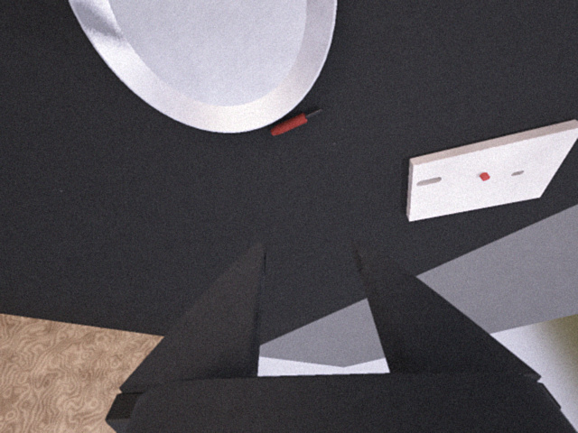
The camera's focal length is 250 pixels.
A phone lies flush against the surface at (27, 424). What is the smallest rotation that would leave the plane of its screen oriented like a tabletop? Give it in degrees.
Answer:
Approx. 90°
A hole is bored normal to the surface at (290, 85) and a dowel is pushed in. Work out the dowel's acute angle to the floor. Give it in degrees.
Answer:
Approx. 57°
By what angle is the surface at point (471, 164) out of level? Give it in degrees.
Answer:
Approx. 0°
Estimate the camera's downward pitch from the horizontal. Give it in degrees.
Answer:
Approx. 40°
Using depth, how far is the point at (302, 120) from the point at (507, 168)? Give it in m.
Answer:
Approx. 0.251 m
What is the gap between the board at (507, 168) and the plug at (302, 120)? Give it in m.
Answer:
Approx. 0.128 m
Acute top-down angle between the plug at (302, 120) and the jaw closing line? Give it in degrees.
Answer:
Approx. 26°
